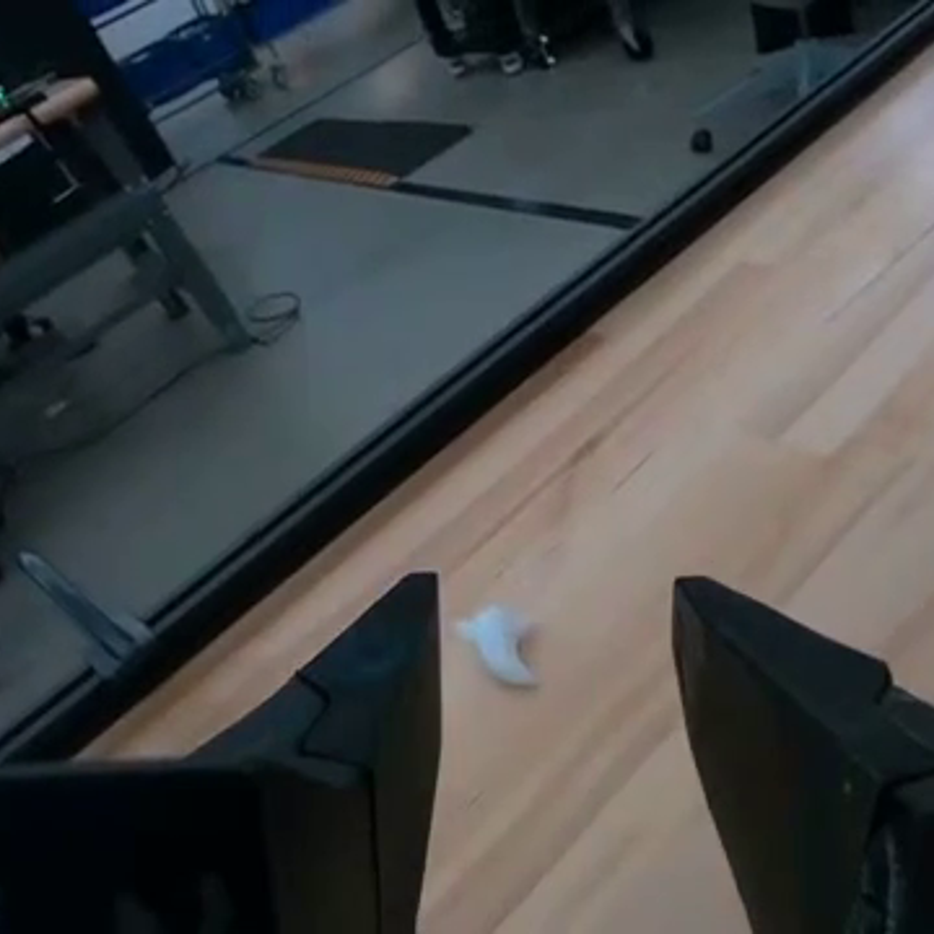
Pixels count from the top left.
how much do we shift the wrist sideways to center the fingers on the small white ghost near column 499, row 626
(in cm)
1.6cm left.

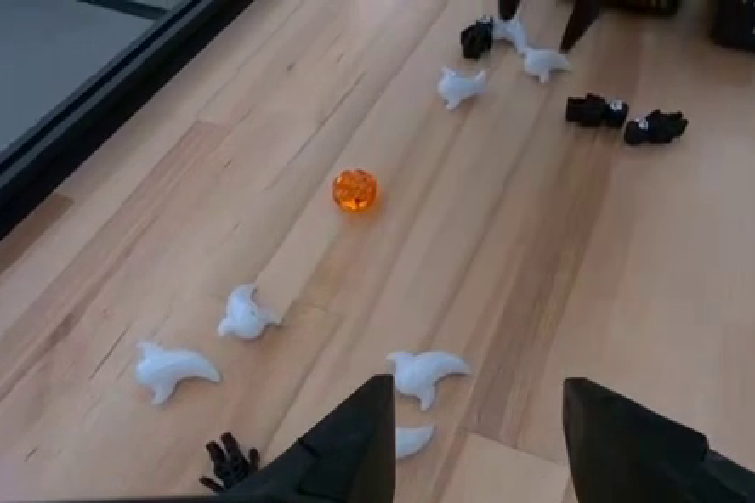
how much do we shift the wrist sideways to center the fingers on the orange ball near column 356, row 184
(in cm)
6.0cm left.

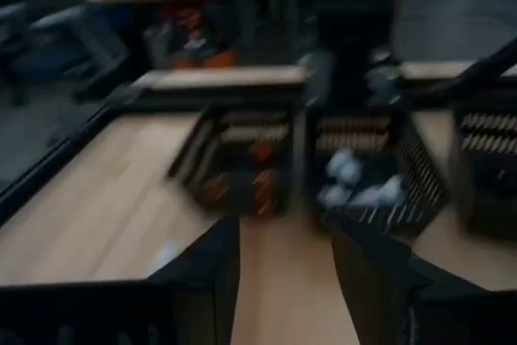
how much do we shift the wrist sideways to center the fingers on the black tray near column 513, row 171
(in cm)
22.9cm right.

